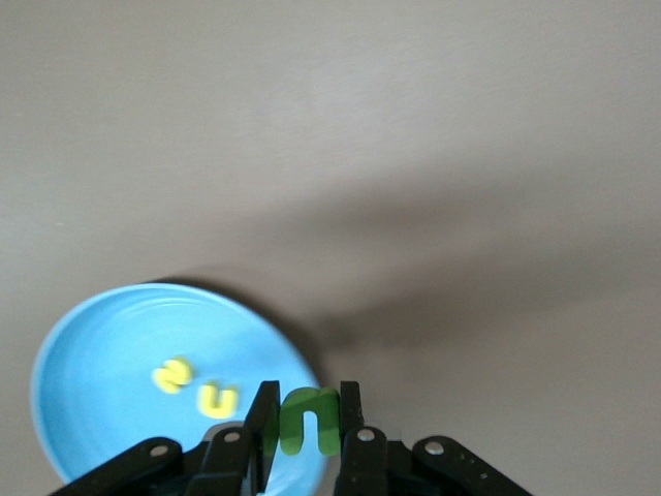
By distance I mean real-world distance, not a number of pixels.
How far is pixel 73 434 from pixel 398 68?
0.324 metres

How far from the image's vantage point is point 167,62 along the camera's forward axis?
0.231m

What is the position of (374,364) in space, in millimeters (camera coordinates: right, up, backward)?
(27, -73, -263)

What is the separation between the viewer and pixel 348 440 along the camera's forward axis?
11.5 centimetres

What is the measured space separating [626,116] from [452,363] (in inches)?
6.78

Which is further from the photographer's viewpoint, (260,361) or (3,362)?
(3,362)

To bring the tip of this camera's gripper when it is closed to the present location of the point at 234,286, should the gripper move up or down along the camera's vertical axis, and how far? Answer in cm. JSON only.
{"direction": "up", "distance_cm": 4.0}

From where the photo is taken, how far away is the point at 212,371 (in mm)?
269

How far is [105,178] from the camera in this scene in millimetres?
251

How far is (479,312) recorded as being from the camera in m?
0.249

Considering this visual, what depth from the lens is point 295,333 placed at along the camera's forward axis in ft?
0.862

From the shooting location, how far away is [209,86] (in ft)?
0.760

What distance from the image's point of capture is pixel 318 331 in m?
0.261

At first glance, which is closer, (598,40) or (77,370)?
(598,40)

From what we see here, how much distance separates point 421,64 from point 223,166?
12.8cm

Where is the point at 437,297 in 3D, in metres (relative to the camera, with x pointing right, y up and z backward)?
(0.064, -0.028, -0.249)

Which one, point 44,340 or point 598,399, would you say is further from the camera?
point 44,340

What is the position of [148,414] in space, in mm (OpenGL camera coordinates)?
(-132, -115, -282)

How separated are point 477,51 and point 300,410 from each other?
0.660 feet

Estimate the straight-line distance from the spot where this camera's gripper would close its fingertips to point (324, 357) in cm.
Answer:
10.1

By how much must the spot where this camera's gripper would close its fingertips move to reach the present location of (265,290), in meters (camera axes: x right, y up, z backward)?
(-0.033, 0.038, -0.093)

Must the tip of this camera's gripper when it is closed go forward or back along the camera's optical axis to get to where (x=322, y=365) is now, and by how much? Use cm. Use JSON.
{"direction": "forward", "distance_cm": 10.2}

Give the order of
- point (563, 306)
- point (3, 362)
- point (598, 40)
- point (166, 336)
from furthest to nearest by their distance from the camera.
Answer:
point (3, 362) > point (166, 336) > point (563, 306) > point (598, 40)

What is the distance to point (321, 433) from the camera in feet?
0.476

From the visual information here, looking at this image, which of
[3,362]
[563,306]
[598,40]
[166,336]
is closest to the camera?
[598,40]

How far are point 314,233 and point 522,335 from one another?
0.145 m

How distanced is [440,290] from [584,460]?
155 millimetres
